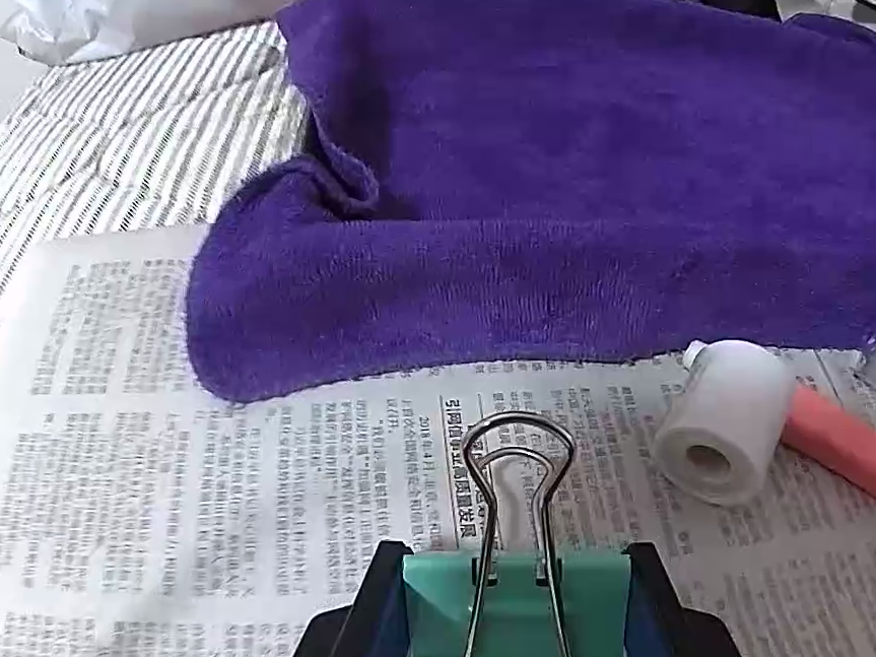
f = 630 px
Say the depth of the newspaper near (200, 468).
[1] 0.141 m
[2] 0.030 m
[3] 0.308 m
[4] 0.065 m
1
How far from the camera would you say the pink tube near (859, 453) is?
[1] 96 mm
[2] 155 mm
2
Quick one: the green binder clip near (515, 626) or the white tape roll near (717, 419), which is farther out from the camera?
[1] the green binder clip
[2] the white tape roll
2
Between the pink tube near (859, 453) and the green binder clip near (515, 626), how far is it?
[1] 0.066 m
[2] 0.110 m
2
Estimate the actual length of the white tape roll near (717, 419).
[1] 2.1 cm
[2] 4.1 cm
2
